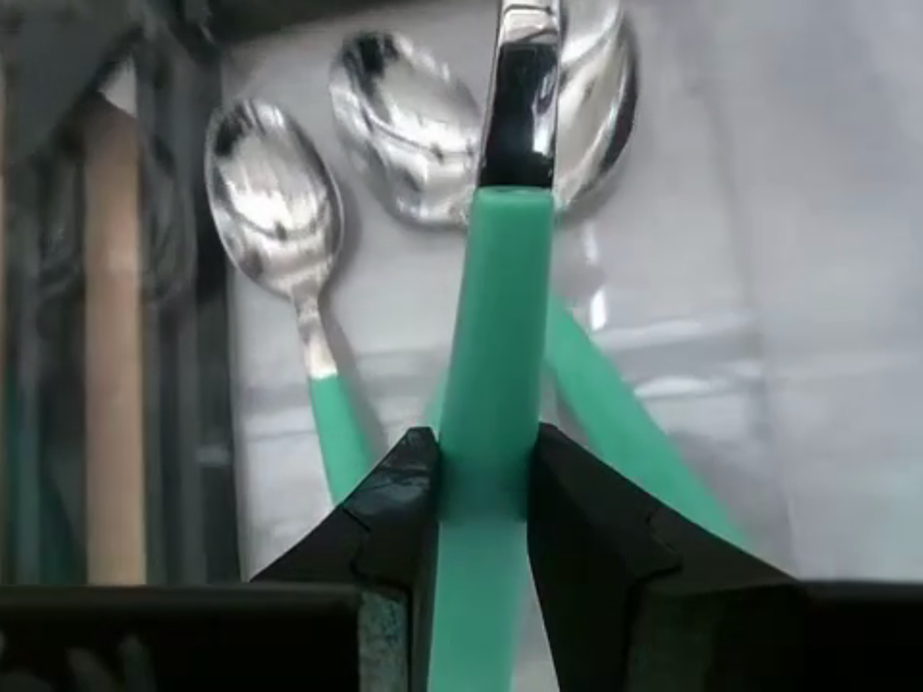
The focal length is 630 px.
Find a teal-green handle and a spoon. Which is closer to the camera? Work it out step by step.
Teal-green handle: at (491, 406), depth ≈ 9.1 cm
Spoon: at (274, 193), depth ≈ 18.8 cm
Compare the depths: 9.1 < 18.8
Answer: teal-green handle
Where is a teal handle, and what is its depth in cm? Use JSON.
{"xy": [627, 441], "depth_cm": 14.9}
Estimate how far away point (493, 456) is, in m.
0.093
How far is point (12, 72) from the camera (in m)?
0.226
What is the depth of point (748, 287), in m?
0.166
